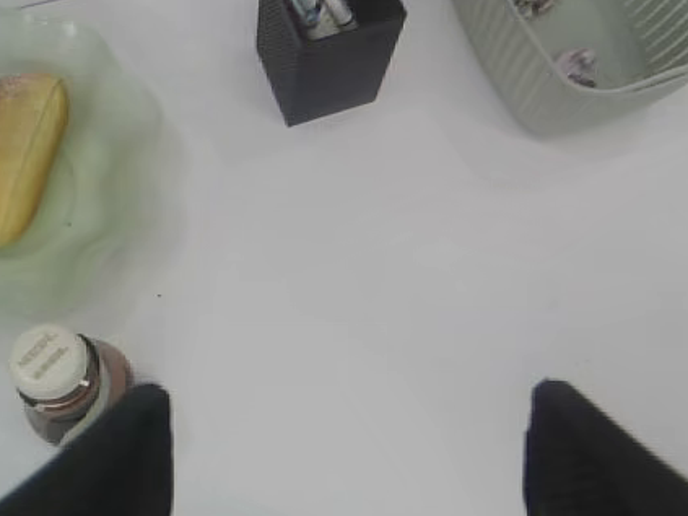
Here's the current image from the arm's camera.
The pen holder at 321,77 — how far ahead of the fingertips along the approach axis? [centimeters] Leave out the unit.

42.6

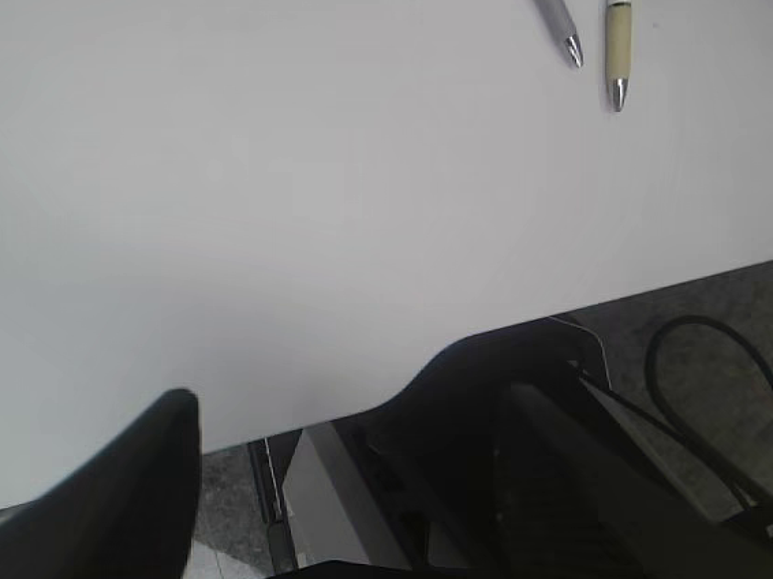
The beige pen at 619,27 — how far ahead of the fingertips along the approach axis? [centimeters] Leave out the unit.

27.1

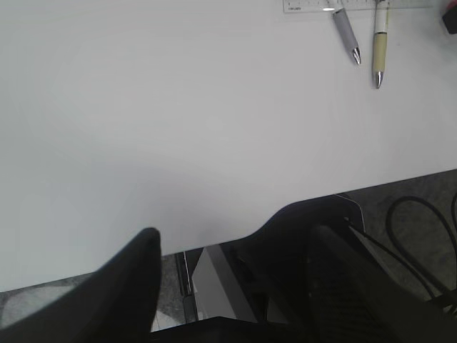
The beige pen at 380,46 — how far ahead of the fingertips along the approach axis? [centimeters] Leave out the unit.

27.0

